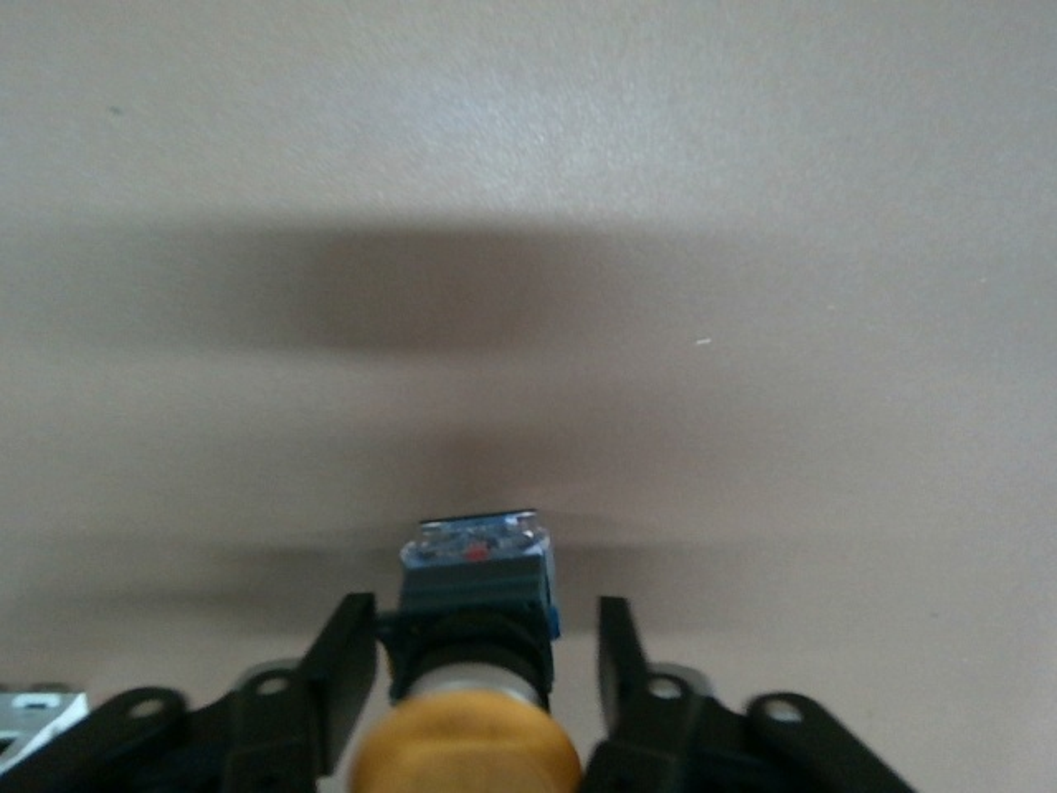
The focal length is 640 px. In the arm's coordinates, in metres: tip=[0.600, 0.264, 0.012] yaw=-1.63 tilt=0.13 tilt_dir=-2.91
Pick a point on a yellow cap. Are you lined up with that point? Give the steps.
Yellow cap: pixel (456, 742)
Going straight down, the gripper lands at: (491, 601)
Error right in the picture ≈ -0.003 m
Error up in the picture ≈ 0.022 m, ignoring height (the point only appears below the landing spot because of the viewpoint)
Picture right, in the arm's axes = (cos(yaw), sin(yaw)) = (cos(-1.63), sin(-1.63)) = (-0.059, -0.998)
Picture up, in the arm's axes = (-sin(yaw), cos(yaw)) = (0.998, -0.059)
Move = error right × picture right + error up × picture up = -0.003 × (-0.059, -0.998) + 0.022 × (0.998, -0.059) = (0.022, 0.002) m
Goal = tip + move = (0.600, 0.264) + (0.022, 0.002) = (0.622, 0.266) m
Distance to move = √(0.022² + 0.002²) = 0.022 m
Lined up (within 0.02 m)? 0.022 ≥ 0.02, so no
